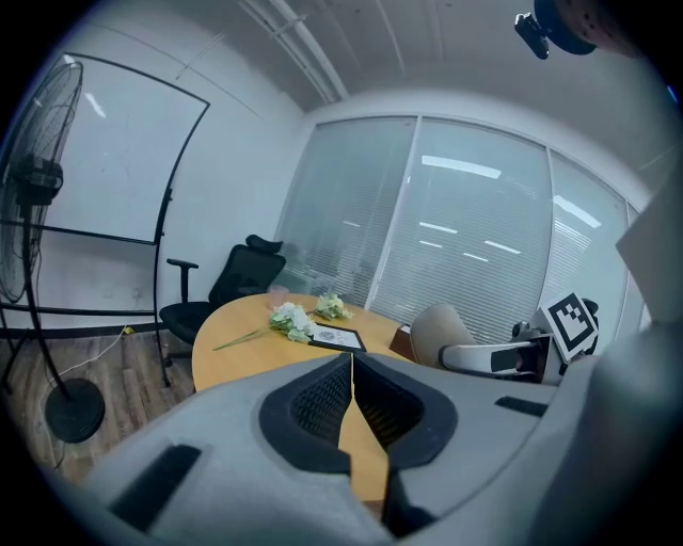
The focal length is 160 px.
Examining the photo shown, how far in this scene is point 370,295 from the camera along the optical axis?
107.7 centimetres

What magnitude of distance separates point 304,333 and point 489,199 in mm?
1268

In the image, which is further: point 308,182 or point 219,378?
point 308,182

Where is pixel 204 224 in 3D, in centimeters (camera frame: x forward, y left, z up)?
(100.7, 113.2, 39.0)

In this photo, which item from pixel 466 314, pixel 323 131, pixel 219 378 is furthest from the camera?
pixel 323 131

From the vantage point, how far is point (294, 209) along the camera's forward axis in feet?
4.643

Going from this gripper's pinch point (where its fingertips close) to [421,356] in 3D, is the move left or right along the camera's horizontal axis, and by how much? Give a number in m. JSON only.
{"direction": "right", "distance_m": 0.083}

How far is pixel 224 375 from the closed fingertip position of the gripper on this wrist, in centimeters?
33.0

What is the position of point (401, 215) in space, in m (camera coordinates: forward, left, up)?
(1.018, -0.365, 0.386)

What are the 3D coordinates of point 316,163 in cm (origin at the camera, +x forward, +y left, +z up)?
(134.1, 29.1, 104.1)

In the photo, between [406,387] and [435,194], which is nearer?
[406,387]

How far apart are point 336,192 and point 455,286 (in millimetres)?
1112

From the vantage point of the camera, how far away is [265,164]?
1.241 meters

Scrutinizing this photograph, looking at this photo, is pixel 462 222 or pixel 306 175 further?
pixel 306 175

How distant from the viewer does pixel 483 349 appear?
123mm

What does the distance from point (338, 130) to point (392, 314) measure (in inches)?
67.48

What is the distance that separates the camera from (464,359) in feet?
0.422

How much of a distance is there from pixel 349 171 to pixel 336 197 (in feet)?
0.836

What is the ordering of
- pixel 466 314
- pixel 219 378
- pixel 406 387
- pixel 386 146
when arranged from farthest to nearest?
pixel 386 146
pixel 466 314
pixel 219 378
pixel 406 387

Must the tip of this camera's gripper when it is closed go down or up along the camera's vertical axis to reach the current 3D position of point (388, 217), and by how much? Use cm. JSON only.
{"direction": "up", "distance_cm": 44.5}

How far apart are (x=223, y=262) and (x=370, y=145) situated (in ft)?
5.254

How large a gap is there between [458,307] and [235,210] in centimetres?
181.4

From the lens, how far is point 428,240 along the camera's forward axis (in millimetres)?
944

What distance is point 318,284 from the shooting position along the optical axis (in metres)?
1.275

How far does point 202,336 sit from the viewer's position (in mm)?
319

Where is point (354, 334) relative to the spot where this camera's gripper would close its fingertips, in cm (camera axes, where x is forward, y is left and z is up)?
(52.6, -2.3, -19.6)

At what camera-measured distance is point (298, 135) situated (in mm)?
1373
